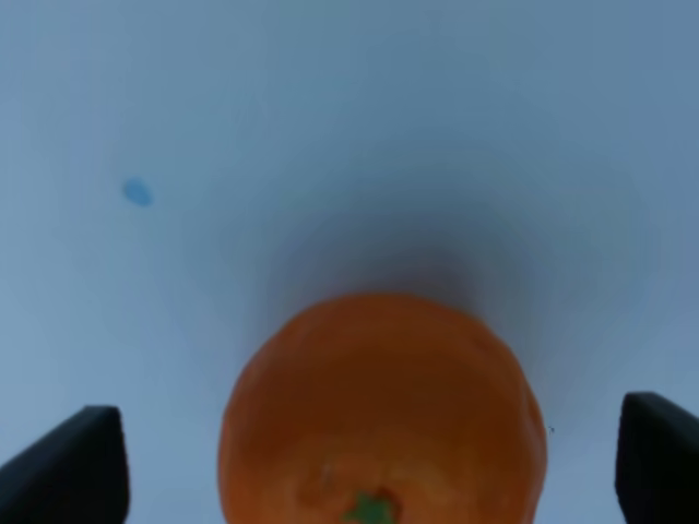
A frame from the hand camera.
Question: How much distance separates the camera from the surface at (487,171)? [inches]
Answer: 5.4 inches

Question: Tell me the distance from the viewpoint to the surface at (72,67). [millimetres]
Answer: 131 millimetres

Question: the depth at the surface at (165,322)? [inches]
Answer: 5.8 inches

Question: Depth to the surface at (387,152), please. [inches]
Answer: 5.4 inches

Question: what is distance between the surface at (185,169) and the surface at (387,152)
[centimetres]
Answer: 4.2 centimetres

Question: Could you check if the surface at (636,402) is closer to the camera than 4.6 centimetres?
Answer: No

